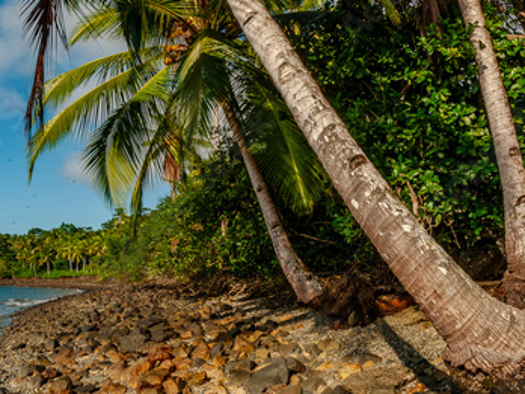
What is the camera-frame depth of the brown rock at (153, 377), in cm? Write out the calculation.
Edge pixels: (139, 377), (165, 377)
Actual span across the line of sight ≈ 30.3 cm
Span in the image = 165 − 139 = 26 px
Focal length ≈ 480 px
Distance = focal length × actual span / span in the image = 480 × 30.3 / 26 = 559.4 cm
